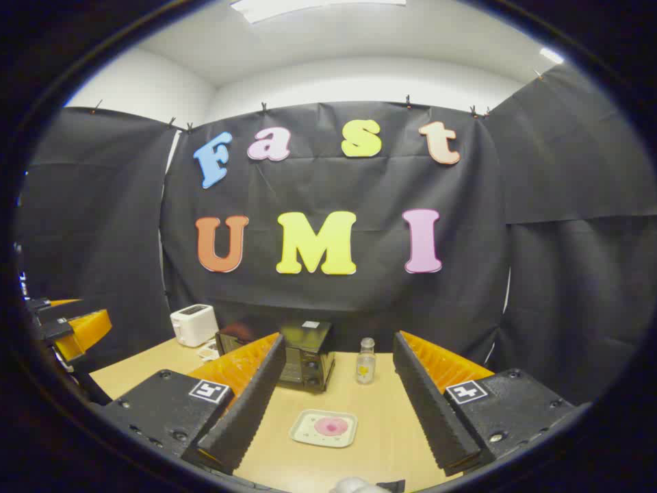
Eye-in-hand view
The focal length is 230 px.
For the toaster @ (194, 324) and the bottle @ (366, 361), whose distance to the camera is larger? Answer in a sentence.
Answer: That's the toaster.
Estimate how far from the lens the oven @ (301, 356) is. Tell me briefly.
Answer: Roughly 507mm from the viewpoint.
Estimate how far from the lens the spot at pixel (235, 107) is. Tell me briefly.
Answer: 1102mm or so.
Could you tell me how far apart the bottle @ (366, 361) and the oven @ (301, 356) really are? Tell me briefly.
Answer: approx 203mm
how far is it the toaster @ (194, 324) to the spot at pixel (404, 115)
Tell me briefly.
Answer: Somewhere around 1601mm.
